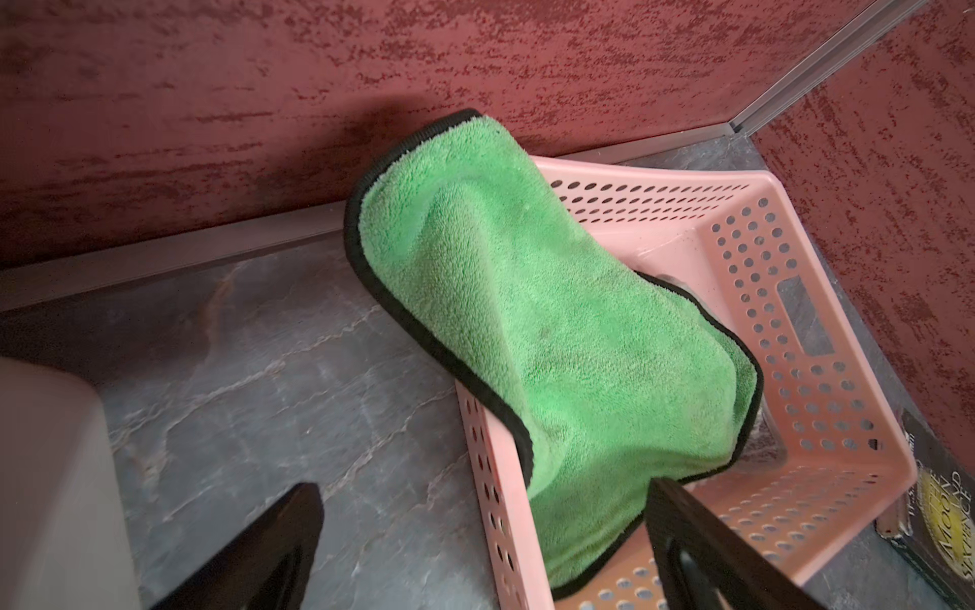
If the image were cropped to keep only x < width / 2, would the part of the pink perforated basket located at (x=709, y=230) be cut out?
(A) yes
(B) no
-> (A)
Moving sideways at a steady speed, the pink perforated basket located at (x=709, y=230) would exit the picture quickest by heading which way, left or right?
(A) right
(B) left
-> (A)
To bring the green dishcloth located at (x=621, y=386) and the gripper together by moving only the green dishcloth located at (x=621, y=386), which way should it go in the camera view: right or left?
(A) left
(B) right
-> (A)
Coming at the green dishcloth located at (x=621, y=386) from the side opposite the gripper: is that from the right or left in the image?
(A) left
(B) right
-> (B)
